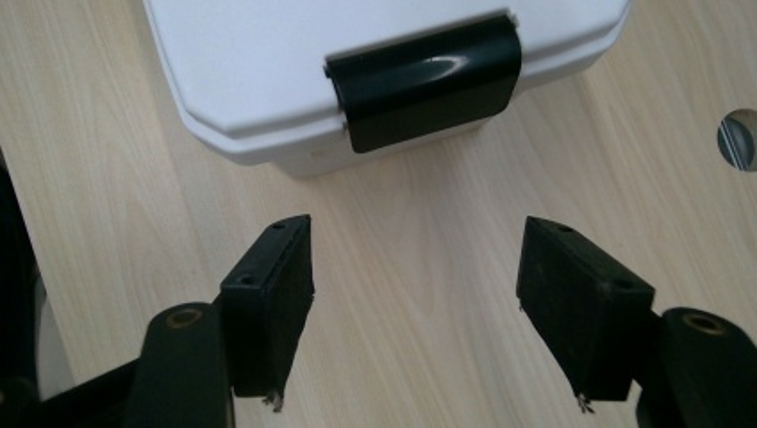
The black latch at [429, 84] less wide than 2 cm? no
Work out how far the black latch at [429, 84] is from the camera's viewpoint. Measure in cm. About 13.6 cm from the camera.
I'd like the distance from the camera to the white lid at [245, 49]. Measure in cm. It's 13.3 cm away.
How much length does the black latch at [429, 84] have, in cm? It measures roughly 6.7 cm.
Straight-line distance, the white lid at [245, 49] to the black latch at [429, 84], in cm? 6.5 cm
